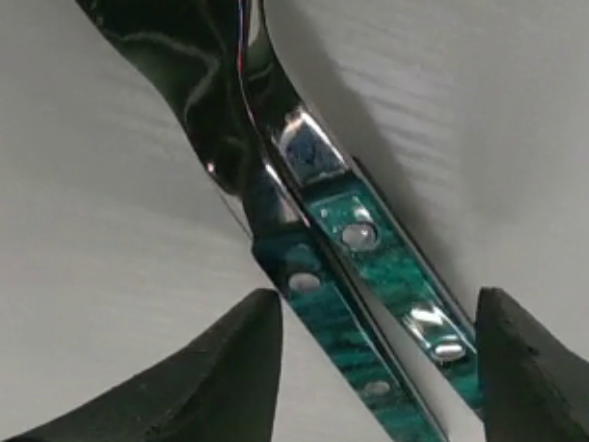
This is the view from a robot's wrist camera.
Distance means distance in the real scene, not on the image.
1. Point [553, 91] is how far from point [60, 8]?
Approx. 83 millimeters
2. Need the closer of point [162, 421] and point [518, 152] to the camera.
Point [162, 421]
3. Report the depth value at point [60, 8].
Approx. 123 millimeters
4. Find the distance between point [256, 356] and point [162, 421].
Approx. 38 millimeters
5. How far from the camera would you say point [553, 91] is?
Approx. 129 millimeters
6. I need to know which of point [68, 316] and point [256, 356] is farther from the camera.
Point [68, 316]
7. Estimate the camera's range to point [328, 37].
Approx. 124 millimeters
